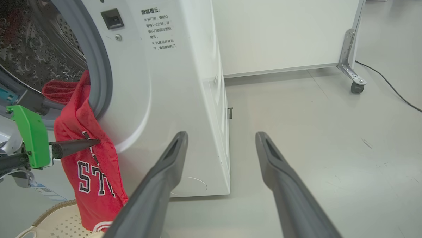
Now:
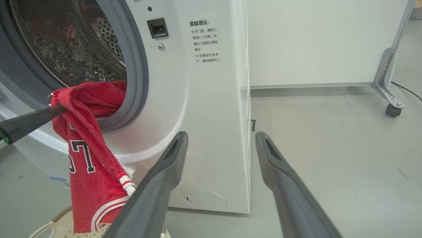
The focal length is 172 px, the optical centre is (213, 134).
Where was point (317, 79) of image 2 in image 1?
[287, 64]
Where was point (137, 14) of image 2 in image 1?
[91, 7]
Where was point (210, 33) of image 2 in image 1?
[163, 20]
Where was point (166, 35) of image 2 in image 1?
[122, 25]
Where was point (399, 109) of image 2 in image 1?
[362, 86]
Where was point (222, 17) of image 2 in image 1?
[171, 4]
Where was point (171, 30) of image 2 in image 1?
[125, 20]
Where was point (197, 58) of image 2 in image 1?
[153, 45]
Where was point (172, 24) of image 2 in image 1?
[125, 14]
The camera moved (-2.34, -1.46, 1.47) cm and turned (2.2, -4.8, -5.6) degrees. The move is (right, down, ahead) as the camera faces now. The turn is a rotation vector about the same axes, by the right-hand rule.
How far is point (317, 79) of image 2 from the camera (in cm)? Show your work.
In image 1: (287, 64)
Lens distortion: small
With the camera's turn undone = (287, 64) rotated by (-2.2, 4.8, 5.6) degrees = (310, 77)
Shift in x = 310 - 317 = -7 px, too small to triangulate
Depth: about 72.1 cm
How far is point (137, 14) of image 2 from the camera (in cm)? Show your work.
In image 1: (91, 7)
Lens distortion: too large to triangulate
Depth: about 18.6 cm
